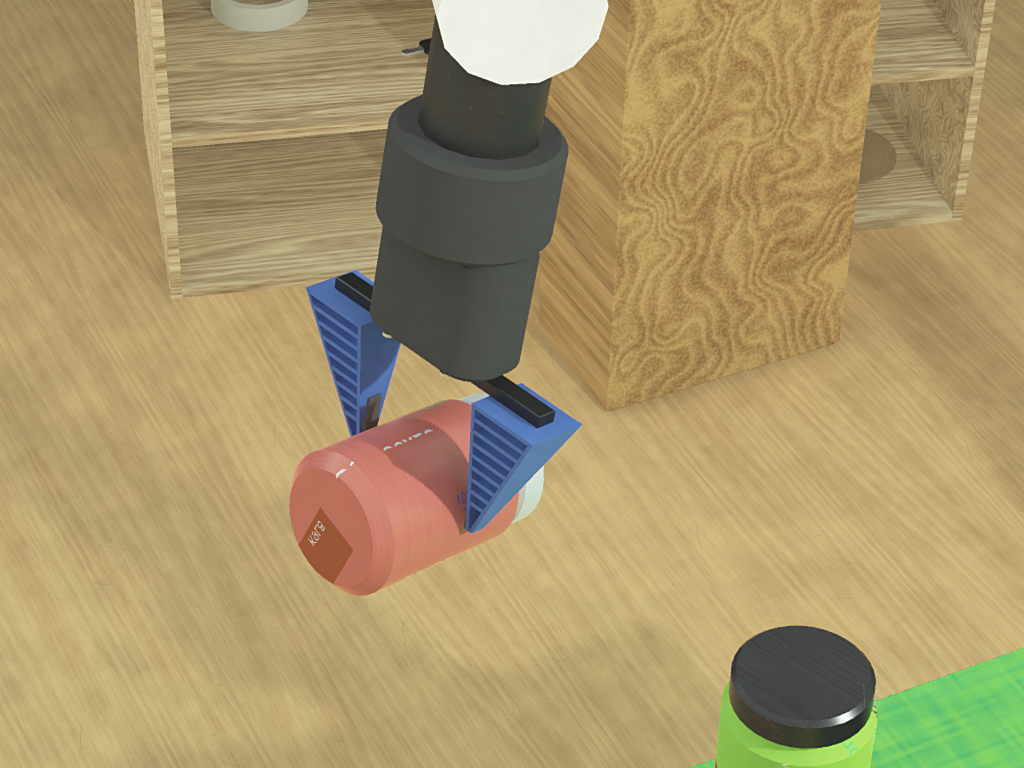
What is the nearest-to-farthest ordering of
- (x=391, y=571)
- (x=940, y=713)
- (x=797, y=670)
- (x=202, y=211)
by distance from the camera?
(x=797, y=670)
(x=391, y=571)
(x=940, y=713)
(x=202, y=211)

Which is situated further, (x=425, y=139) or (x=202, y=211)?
(x=202, y=211)

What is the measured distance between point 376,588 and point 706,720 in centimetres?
98.9

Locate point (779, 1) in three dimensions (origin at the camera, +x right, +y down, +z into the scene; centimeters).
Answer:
(21.6, -30.9, 214.4)

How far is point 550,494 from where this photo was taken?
7.375ft

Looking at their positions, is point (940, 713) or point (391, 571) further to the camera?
point (940, 713)

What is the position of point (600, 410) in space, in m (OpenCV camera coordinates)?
(0.078, 0.023, 2.338)

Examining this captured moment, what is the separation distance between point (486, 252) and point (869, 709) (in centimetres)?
22.8

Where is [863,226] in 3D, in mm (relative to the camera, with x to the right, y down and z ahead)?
(340, -152, 2561)

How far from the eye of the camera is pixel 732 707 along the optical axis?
3.339ft

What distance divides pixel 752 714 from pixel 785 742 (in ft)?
0.053

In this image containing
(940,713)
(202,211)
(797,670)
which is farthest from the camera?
(202,211)

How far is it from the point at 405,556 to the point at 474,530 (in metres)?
0.034

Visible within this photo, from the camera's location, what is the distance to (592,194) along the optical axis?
223.5 centimetres

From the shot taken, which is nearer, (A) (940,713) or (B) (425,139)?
(B) (425,139)

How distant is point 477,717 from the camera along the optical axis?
2.041m

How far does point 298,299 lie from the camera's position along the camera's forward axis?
96.69 inches

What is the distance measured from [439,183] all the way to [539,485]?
180 mm

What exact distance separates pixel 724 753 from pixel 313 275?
1484 millimetres

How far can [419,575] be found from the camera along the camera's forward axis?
2.165 meters

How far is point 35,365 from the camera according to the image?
7.777ft

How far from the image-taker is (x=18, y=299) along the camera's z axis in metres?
2.447

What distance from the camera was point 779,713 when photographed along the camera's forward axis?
998mm
